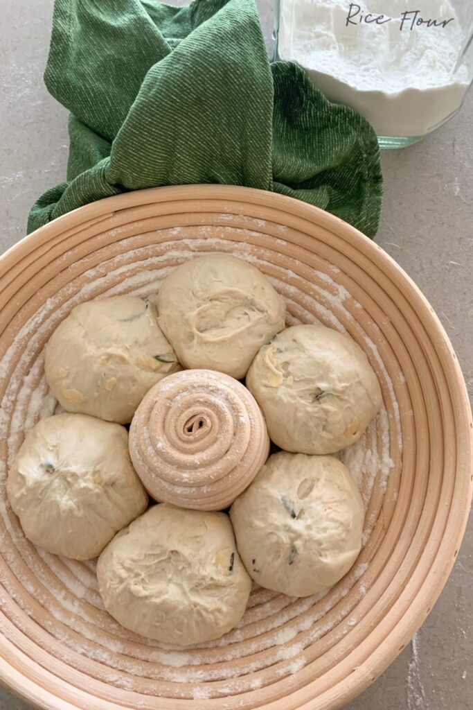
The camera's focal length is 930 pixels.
**For this image, determine the depth of the sourdough dough ball located at column 175, row 575. Measure in cm. Digits only.**
57.3

**What's the depth of pixel column 43, row 347 in this frame? Measure in cm. Digits only.**
64.0

**What depth does the camera see pixel column 110, row 29 at? Measure in cm. Digits only.**
67.0

**What's the depth of pixel column 264, row 403 in this frame? Measure in cm. Digits only.**
59.8

**How far away from the viewer does pixel column 229, row 482 sit? Measure in cm. Digits only.**
56.5

**Work out how far the sourdough dough ball located at column 175, row 575 is from pixel column 43, row 347. Measure in cm. Digits only.**
18.3

